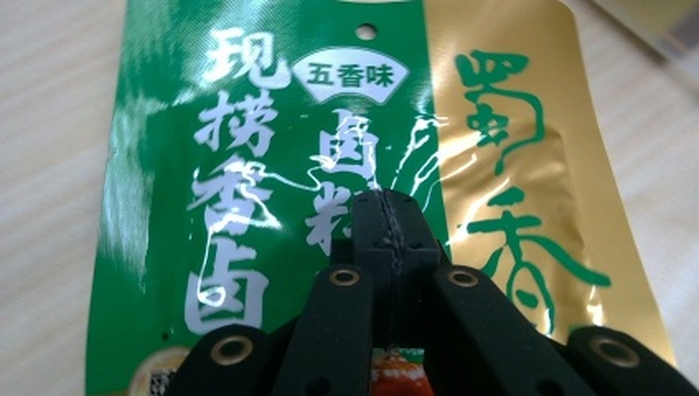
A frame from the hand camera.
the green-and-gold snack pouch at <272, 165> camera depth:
10 cm
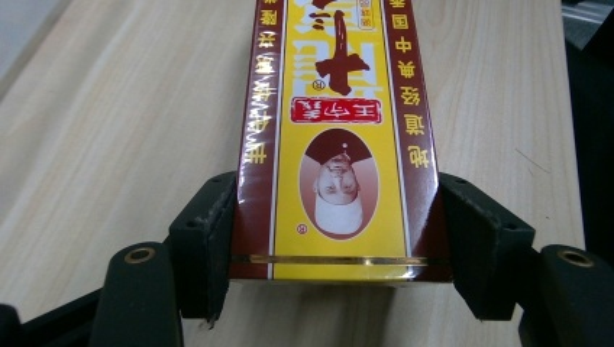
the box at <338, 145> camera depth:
8 cm
